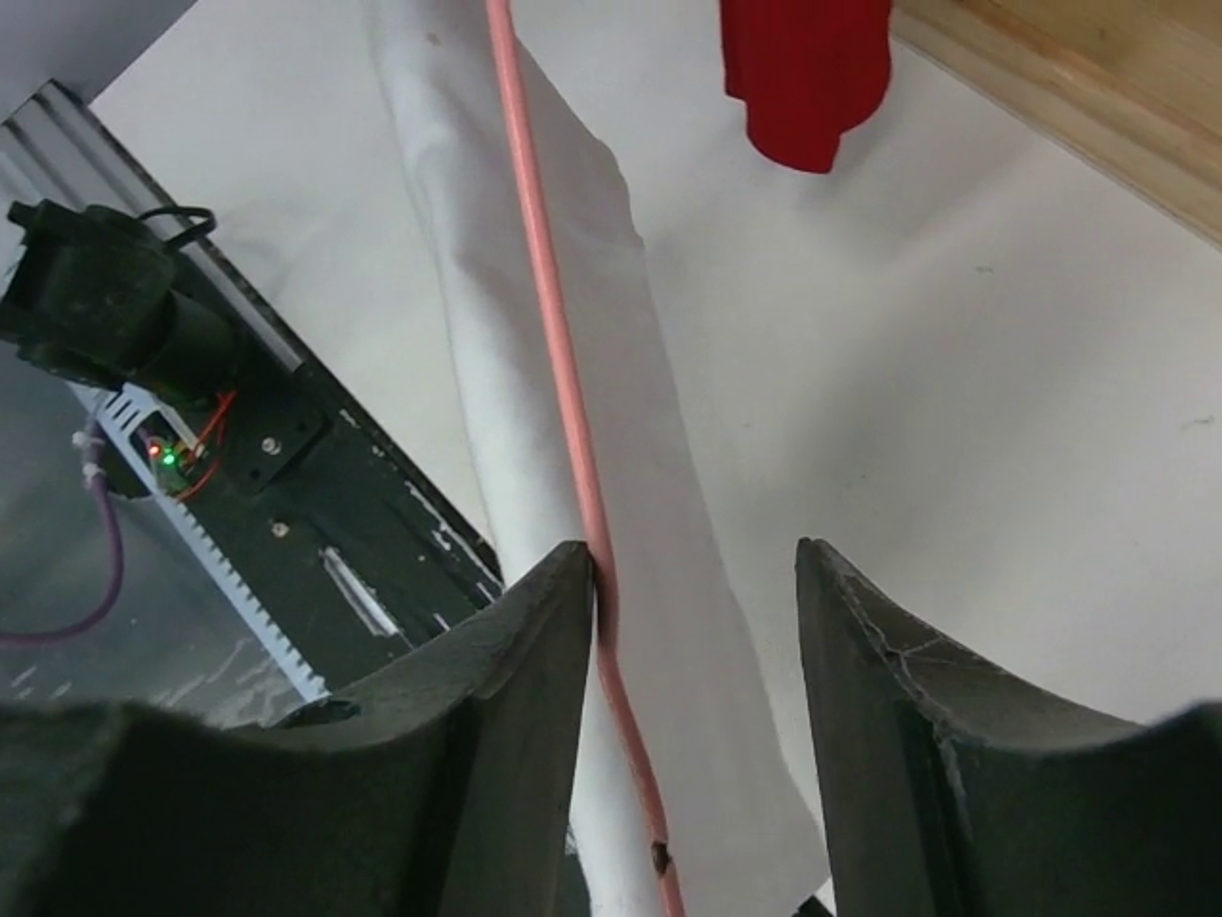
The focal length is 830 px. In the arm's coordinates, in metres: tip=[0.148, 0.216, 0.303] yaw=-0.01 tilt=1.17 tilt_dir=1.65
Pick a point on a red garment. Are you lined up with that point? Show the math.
Red garment: pixel (802, 46)
Going straight down, the gripper lands at: (806, 642)
Gap right in the picture ≈ 0.017 m
Gap up in the picture ≈ 0.239 m
Picture right, in the arm's axes = (cos(yaw), sin(yaw)) = (cos(-0.01), sin(-0.01)) = (1.000, -0.010)
Picture up, in the arm's axes = (-sin(yaw), cos(yaw)) = (0.010, 1.000)
Move = gap right * picture right + gap up * picture up = 0.017 * (1.000, -0.010) + 0.239 * (0.010, 1.000) = (0.019, 0.239) m
Goal = tip + move = (0.148, 0.216) + (0.019, 0.239) = (0.167, 0.455) m
Length of the move = sqrt(0.019^2 + 0.239^2) = 0.240 m
Lined up (within 0.02 m)? 0.240 >= 0.02, so no
